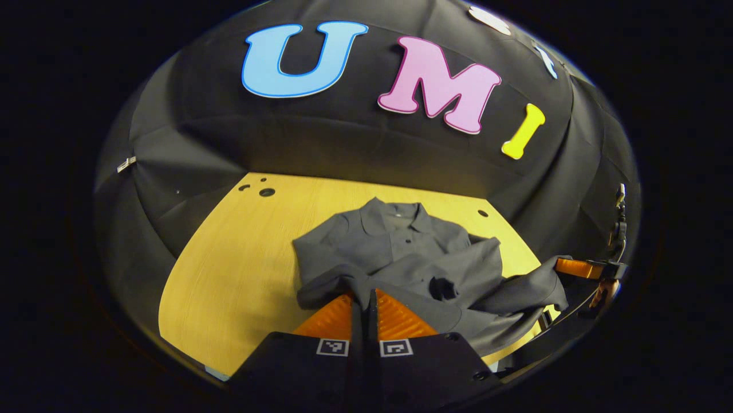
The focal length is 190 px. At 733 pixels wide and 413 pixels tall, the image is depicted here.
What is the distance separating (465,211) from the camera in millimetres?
651

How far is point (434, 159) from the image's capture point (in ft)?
1.94

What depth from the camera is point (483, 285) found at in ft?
1.04

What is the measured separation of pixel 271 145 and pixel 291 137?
0.258ft

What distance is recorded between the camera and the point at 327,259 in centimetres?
34.1

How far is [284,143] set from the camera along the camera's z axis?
50.6cm

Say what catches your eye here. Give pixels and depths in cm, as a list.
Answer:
- black cloth wall (344, 143): 53.3 cm
- grey garment (401, 252): 42.9 cm
- pale wooden table (228, 257): 30.8 cm

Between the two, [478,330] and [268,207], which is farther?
[268,207]

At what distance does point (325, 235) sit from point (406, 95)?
1.569ft

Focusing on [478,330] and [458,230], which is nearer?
[478,330]

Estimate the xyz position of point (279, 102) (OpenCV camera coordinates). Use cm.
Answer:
(-24.0, -34.0, 38.5)

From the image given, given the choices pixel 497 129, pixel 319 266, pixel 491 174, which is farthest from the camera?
pixel 491 174

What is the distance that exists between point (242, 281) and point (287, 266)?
0.10 m

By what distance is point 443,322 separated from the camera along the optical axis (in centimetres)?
15.1

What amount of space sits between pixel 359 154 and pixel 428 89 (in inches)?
12.60

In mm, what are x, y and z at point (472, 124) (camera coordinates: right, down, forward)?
(349, -322, 463)

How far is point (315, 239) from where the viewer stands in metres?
0.41

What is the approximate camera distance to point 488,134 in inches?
19.35
